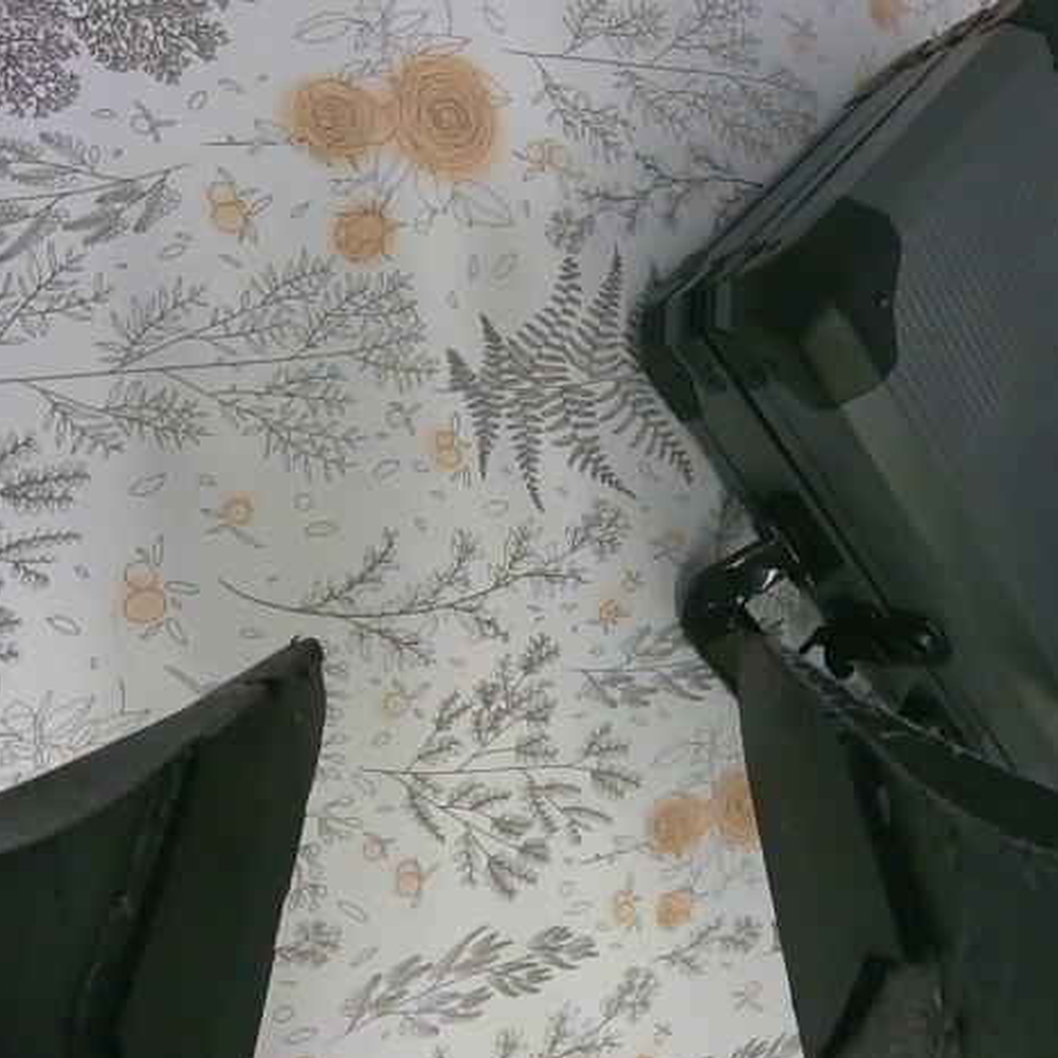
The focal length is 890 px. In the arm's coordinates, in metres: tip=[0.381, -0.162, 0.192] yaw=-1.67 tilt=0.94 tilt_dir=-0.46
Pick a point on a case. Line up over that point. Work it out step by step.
Case: pixel (952, 353)
Going straight down, the gripper lands at: (307, 597)
Gap right in the image ≈ 0.202 m
Gap up in the image ≈ 0.085 m
Image right, in the arm's axes = (cos(yaw), sin(yaw)) = (cos(-1.67), sin(-1.67)) = (-0.099, -0.995)
Image up, in the arm's axes = (-sin(yaw), cos(yaw)) = (0.995, -0.099)
Move = gap right · image right + gap up · image up = 0.202 · (-0.099, -0.995) + 0.085 · (0.995, -0.099) = (0.065, -0.209) m
New position = tip + move = (0.381, -0.162) + (0.065, -0.209) = (0.446, -0.371) m
Length of the move = √(0.065² + (-0.209)²) = 0.219 m
Lined up before moving (within 0.02 m)? 0.219 ≥ 0.02, so no
